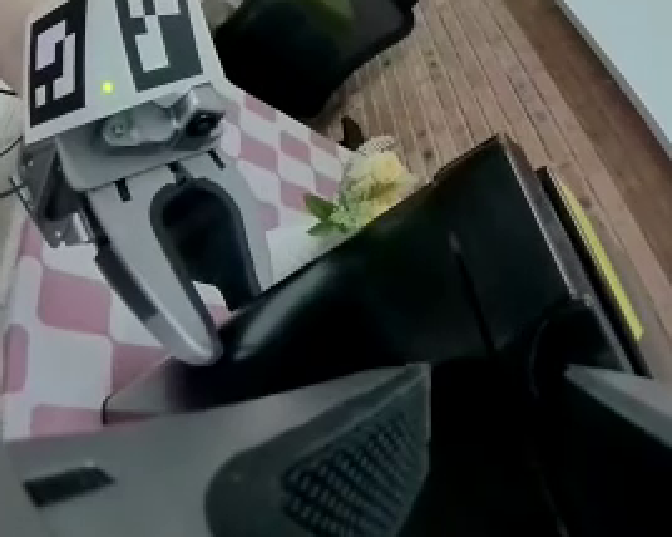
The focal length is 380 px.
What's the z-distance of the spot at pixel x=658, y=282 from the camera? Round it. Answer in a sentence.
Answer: The depth at the spot at pixel x=658, y=282 is 61 centimeters.
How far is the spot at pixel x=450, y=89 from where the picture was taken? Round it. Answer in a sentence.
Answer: The camera sees the spot at pixel x=450, y=89 at a depth of 113 centimeters.
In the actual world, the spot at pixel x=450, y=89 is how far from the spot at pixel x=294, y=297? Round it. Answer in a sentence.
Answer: A straight line from the spot at pixel x=450, y=89 to the spot at pixel x=294, y=297 would be 120 centimeters long.
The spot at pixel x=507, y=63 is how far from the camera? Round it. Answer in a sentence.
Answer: The estimated depth of the spot at pixel x=507, y=63 from the camera is 97 centimeters.
